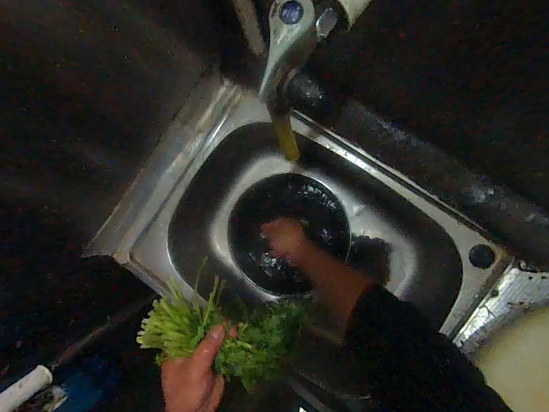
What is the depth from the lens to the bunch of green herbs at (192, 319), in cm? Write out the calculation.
Opposite edges: (151, 309), (292, 353)
Actual span across the line of sight ≈ 20.1 cm
Apparent span = sqrt((292 - 151)^2 + (353 - 309)^2) = 148 px
Focal length ≈ 270 px
Depth = focal length * actual span / apparent span = 270 * 20.1 / 148 = 36.7 cm
